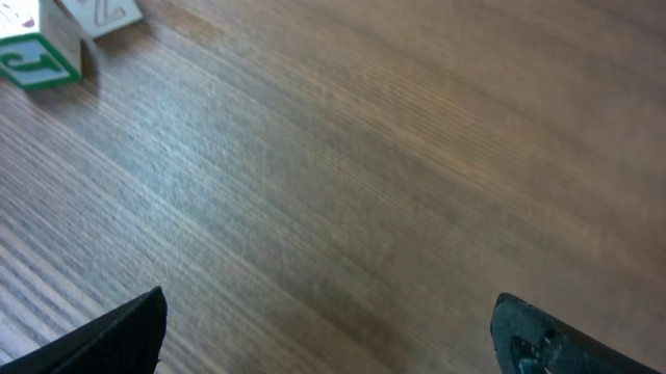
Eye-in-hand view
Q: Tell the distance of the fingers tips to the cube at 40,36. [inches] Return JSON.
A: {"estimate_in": 6.7}
